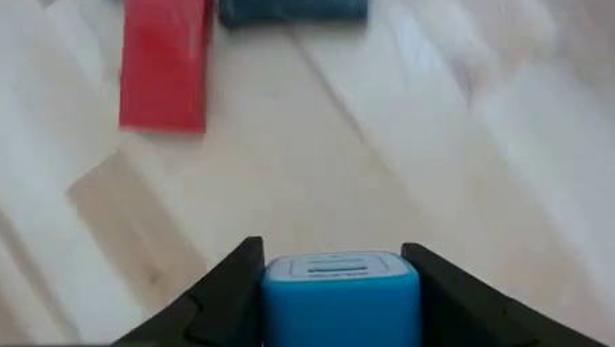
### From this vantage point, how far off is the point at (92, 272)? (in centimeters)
About 21.1 cm from the camera.

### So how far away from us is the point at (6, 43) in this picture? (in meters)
It's about 0.208 m away.

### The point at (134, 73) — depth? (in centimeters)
Depth: 18.7 cm.

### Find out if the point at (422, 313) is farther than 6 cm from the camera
yes

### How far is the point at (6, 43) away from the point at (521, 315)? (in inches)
I get 9.6 in.

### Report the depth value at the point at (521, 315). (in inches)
Roughly 2.7 in.

